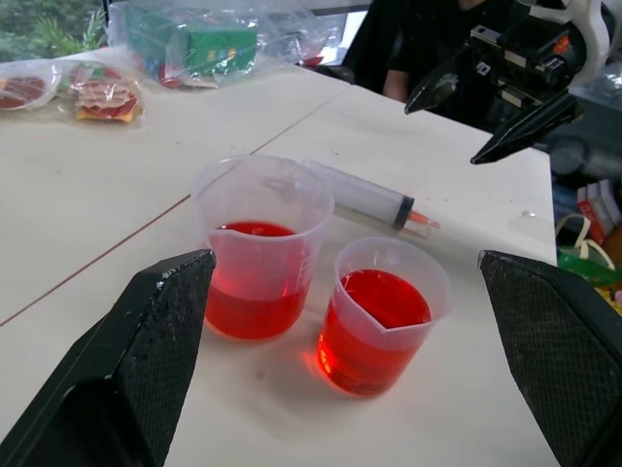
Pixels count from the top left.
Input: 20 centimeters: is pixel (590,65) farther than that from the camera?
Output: yes
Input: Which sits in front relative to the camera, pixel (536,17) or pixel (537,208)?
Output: pixel (536,17)
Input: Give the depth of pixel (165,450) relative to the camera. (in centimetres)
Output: 7.1 centimeters
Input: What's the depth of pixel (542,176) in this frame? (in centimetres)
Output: 60.4 centimeters
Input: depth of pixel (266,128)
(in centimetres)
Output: 53.9 centimeters
